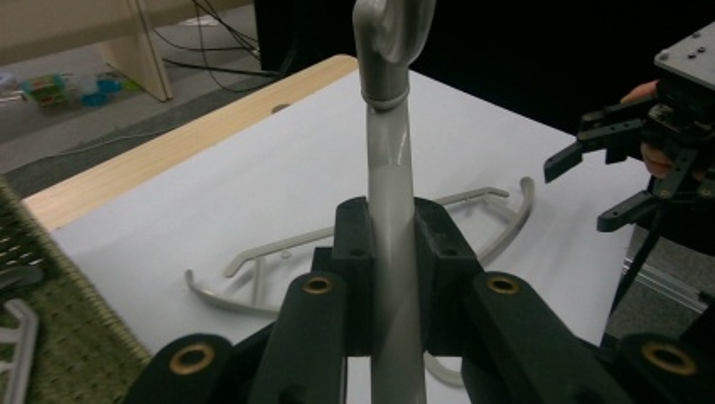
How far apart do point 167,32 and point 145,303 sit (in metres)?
2.445

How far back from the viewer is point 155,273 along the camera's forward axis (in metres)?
0.359

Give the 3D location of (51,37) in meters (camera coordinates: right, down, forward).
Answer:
(-1.135, -0.611, 1.347)

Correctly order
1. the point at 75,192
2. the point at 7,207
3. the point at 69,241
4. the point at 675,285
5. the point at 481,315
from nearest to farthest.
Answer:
the point at 481,315, the point at 7,207, the point at 69,241, the point at 75,192, the point at 675,285

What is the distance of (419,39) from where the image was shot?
0.290ft

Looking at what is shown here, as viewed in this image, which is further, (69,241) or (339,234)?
(69,241)

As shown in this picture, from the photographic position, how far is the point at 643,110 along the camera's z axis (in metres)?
0.315

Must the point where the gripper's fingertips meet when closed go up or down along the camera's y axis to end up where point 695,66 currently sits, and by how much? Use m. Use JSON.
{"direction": "up", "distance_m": 0.106}

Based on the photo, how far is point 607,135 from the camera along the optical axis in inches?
12.50

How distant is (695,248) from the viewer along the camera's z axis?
0.920 metres

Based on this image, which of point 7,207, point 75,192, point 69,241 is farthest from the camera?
point 75,192

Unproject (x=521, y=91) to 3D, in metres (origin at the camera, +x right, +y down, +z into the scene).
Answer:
(0.448, -0.303, 0.996)

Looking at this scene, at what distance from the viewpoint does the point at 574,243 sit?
17.00 inches

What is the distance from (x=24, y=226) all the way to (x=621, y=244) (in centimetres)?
61.8

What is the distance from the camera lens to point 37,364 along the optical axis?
0.286m

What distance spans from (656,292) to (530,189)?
86.4 cm

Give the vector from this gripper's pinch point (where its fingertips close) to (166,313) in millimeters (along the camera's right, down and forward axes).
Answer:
(-184, 94, 217)

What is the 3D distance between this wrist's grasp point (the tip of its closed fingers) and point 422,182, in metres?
0.381

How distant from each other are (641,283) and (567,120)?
512 millimetres

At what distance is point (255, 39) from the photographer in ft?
6.562

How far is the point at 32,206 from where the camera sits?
433 mm

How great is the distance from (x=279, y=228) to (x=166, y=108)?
1.630m

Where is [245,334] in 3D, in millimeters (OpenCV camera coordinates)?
(-100, 117, 324)

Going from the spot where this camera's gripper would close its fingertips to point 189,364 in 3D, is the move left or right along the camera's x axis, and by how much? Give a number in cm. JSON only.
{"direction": "left", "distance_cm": 3.6}

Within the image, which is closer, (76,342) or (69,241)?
(76,342)

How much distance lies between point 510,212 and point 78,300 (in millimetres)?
462

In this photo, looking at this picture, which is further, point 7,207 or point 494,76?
point 494,76
